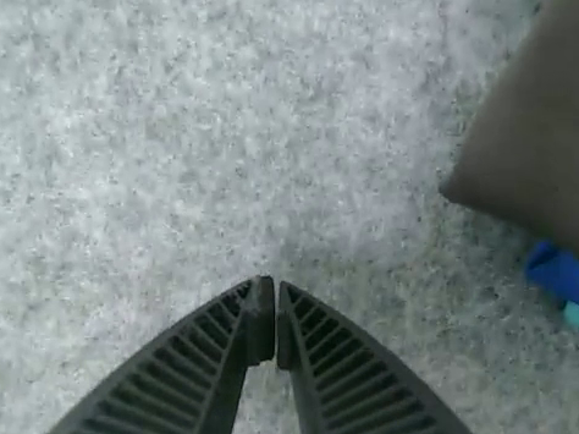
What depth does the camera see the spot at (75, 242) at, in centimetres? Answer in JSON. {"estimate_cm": 15.3}
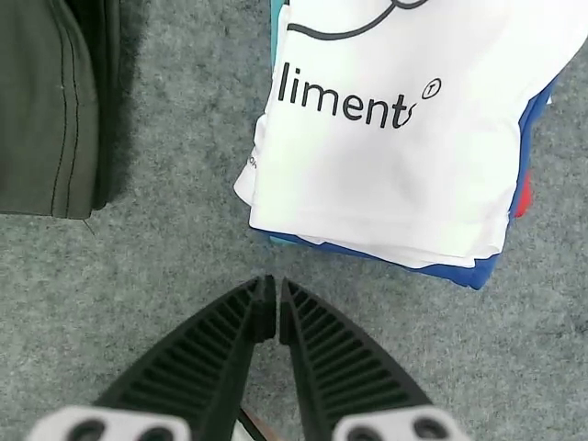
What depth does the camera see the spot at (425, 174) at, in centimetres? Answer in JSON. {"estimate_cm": 20.5}
